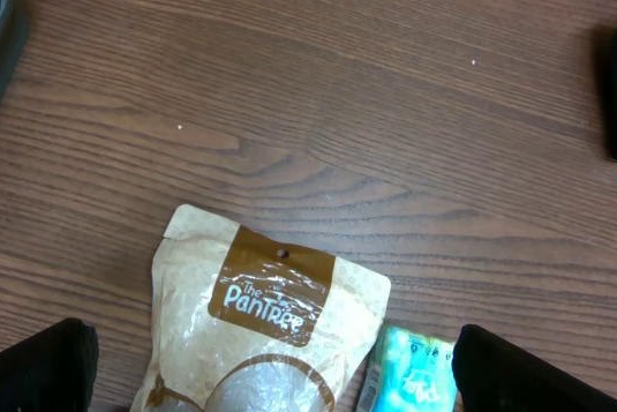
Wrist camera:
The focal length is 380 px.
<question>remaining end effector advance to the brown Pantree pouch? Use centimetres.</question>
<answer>10.9 cm.</answer>
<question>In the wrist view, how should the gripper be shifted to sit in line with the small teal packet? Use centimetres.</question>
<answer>8.6 cm to the right, then 12.8 cm down.</answer>
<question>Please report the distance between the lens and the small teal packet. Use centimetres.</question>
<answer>22.9 cm.</answer>
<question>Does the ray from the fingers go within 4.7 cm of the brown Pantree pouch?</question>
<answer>No.</answer>
